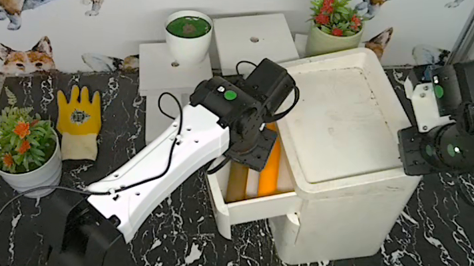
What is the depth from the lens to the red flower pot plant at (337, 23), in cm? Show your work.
Opposite edges: (309, 23), (365, 23)
Actual size ≈ 10.7 cm
Size in pixels = 365 - 309 = 56 px
Focal length ≈ 500 px
Distance from the camera = focal length × actual size / size in pixels = 500 × 10.7 / 56 = 95.5 cm
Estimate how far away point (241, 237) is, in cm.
95.7
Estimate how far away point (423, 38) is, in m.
1.221
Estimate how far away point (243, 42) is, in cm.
97.9
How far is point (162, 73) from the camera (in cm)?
101.2
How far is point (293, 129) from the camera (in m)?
0.819
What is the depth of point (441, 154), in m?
0.610
